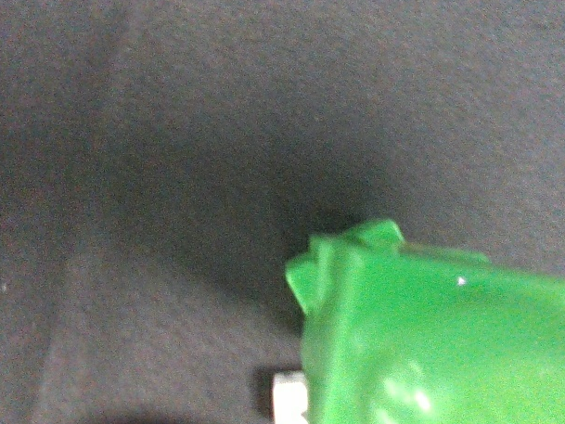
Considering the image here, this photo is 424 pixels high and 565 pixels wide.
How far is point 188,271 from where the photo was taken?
18.0 centimetres

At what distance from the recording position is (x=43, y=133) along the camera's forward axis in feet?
0.593

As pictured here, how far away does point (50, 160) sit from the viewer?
181 millimetres

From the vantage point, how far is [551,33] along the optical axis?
178 millimetres

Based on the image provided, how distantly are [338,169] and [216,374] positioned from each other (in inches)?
2.99

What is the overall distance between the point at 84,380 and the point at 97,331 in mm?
16

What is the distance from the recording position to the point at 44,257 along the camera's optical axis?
18.1 centimetres

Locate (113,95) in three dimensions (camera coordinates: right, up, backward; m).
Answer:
(-0.054, 0.037, -0.180)

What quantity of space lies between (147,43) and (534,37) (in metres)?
0.122

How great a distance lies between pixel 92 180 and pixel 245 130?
0.051m

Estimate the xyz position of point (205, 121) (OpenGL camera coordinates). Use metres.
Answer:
(-0.025, 0.029, -0.180)

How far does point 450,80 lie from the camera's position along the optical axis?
0.179 m

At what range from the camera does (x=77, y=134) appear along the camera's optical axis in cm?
18.1

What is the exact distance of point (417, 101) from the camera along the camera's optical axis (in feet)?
0.588

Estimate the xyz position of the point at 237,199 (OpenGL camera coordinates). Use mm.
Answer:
(-15, 4, -180)

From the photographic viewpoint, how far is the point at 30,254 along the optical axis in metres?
0.181

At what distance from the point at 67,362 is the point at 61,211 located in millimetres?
48

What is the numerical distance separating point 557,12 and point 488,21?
21mm
